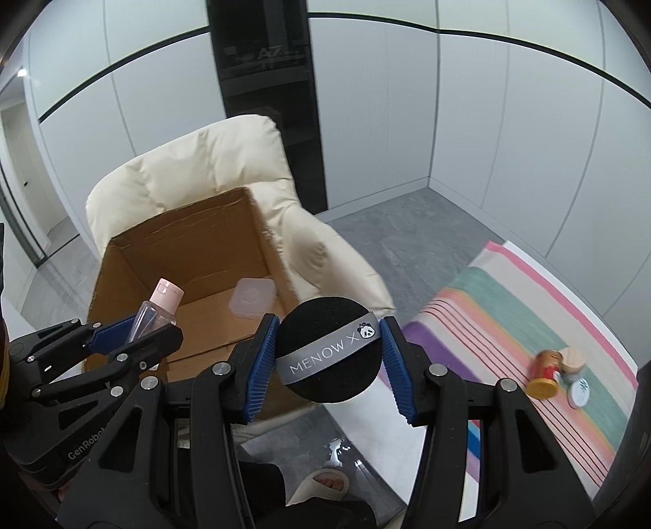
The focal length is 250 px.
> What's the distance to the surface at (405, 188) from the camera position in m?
1.455 m
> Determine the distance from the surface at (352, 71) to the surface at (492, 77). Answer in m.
0.673 m
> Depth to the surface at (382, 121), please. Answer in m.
1.089 m
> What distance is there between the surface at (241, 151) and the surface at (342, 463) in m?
0.870 m
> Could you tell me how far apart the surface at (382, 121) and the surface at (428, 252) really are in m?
0.676 m
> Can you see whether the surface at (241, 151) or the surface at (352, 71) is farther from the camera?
the surface at (352, 71)
